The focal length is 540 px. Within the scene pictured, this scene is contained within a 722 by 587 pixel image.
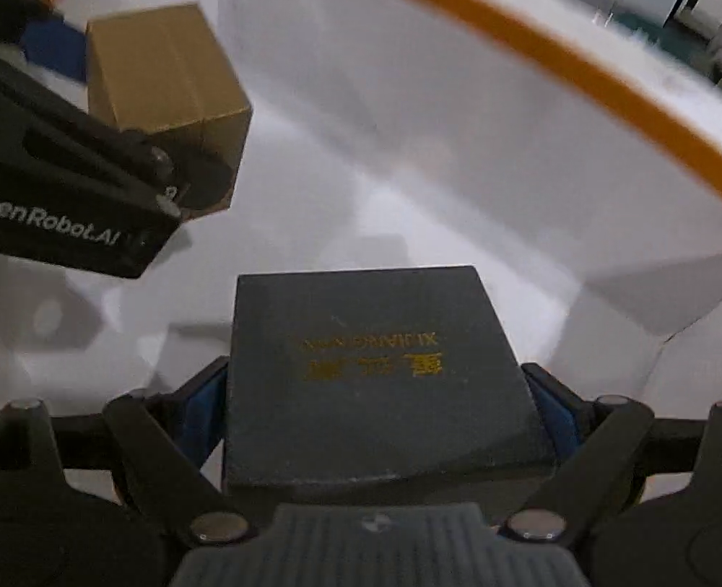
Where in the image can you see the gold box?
(166, 73)

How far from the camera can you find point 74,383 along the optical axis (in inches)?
8.41

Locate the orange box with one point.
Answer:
(534, 37)

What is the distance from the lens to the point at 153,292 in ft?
0.76

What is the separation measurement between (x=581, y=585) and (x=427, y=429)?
55mm

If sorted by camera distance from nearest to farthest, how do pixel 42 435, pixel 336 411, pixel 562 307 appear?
pixel 42 435 < pixel 336 411 < pixel 562 307

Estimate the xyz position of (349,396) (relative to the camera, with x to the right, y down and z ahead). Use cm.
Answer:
(-0.2, 2.1, 10.6)

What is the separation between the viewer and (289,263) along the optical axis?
0.780ft

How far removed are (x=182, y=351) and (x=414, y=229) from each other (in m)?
0.12

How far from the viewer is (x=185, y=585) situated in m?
0.05

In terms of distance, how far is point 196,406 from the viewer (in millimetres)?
109

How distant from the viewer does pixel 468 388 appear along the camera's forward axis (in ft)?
0.35

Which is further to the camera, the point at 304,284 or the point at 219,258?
the point at 219,258

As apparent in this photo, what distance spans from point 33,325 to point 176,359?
0.08 m

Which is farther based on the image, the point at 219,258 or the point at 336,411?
the point at 219,258

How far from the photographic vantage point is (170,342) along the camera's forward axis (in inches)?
8.73

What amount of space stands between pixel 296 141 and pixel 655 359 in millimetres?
207

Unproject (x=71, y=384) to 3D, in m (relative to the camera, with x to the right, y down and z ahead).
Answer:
(-0.128, 0.042, 0.213)

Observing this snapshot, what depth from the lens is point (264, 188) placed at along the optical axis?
0.26 metres
